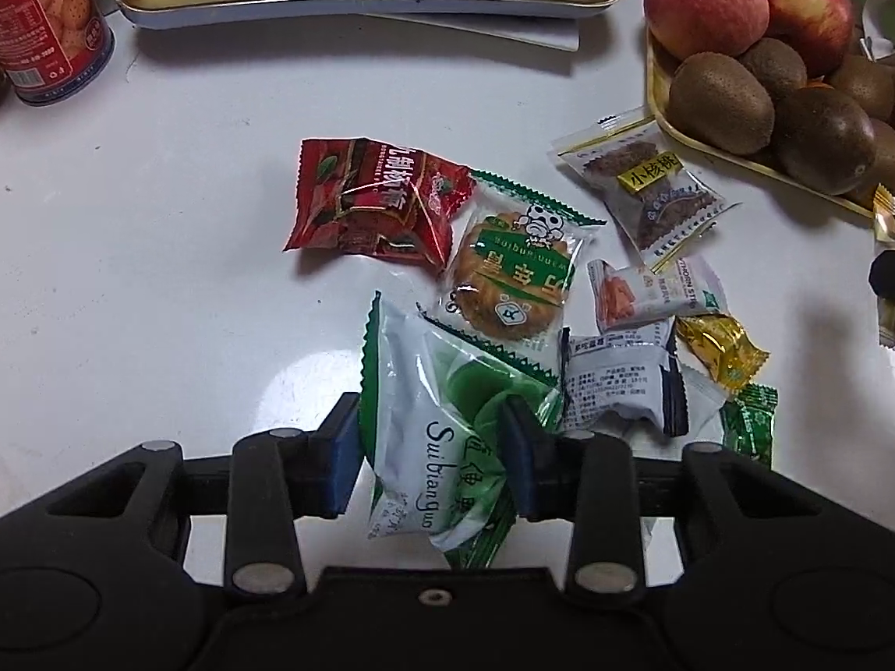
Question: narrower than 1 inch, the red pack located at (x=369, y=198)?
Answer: No

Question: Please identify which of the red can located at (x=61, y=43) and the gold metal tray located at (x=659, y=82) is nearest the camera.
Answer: The red can

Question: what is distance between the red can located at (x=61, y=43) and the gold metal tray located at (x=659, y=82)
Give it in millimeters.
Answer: Approx. 350 millimeters

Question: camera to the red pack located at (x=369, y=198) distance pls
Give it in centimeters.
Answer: Approx. 23.9 centimeters

